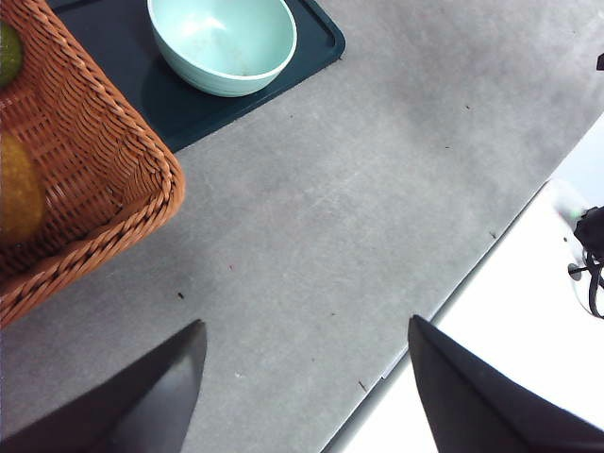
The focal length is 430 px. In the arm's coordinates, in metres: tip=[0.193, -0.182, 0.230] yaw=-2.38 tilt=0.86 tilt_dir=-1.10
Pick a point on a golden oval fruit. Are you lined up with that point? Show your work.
Golden oval fruit: at (8, 53)
Spot straight below the gripper: (219, 394)
Gap right in the image ≈ -0.165 m
Gap up in the image ≈ 0.202 m
Image right, in the arm's axes = (cos(yaw), sin(yaw)) = (cos(-2.38), sin(-2.38)) = (-0.724, -0.690)
Image up, in the arm's axes = (-sin(yaw), cos(yaw)) = (0.690, -0.724)
Move = gap right · image right + gap up · image up = -0.165 · (-0.724, -0.690) + 0.202 · (0.690, -0.724) = (0.259, -0.032) m
New position = tip + move = (0.193, -0.182) + (0.259, -0.032) = (0.452, -0.214) m
Distance to move = √(0.259² + (-0.032)²) = 0.261 m
Lined up (within 0.02 m)? 0.261 ≥ 0.02, so no
